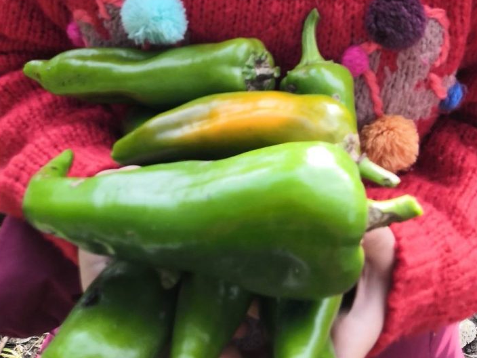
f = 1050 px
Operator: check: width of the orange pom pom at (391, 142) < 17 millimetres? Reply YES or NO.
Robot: NO.
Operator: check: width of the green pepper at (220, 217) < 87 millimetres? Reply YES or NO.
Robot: YES.
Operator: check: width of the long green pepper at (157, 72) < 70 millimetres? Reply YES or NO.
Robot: YES.
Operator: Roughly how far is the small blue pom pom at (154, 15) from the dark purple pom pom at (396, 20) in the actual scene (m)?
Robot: A straight line from the small blue pom pom at (154, 15) to the dark purple pom pom at (396, 20) would be 0.131 metres long.
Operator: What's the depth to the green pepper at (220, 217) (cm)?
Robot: The range from the camera to the green pepper at (220, 217) is 49.3 centimetres.
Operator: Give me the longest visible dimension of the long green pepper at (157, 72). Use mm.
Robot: The estimated length of the long green pepper at (157, 72) is 138 millimetres.
